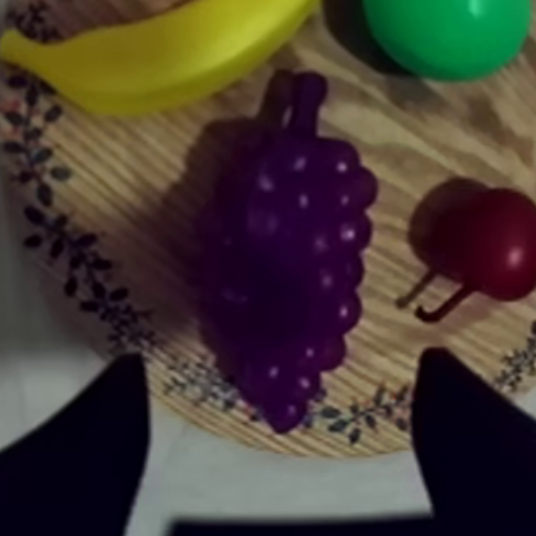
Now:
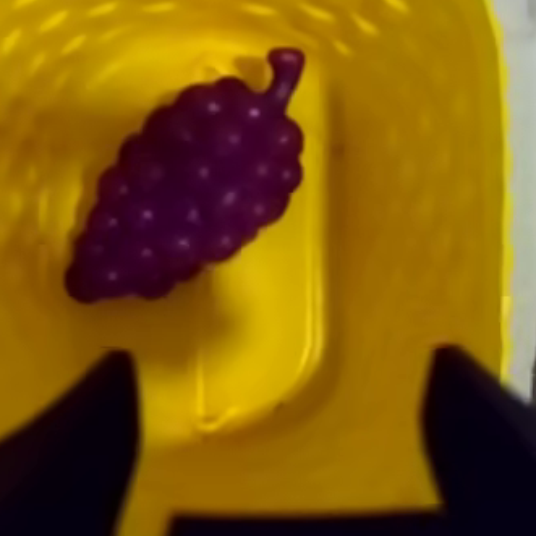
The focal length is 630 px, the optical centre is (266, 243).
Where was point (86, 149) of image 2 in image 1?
out of view
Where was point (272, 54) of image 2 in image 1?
out of view
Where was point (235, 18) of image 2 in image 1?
out of view
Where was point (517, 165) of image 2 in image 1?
out of view
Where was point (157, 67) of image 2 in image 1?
out of view
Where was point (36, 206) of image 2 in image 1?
out of view
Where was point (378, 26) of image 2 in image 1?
out of view
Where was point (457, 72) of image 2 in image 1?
out of view
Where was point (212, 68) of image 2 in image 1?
out of view
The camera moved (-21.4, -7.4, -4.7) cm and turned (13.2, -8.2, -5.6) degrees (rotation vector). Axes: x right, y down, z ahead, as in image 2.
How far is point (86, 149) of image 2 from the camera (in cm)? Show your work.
Match in image 1: out of view, so can't triangulate
Depth by eye: about 28.6 cm
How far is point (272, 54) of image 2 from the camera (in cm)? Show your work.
Match in image 1: out of view, so can't triangulate
Depth by eye: about 27.2 cm
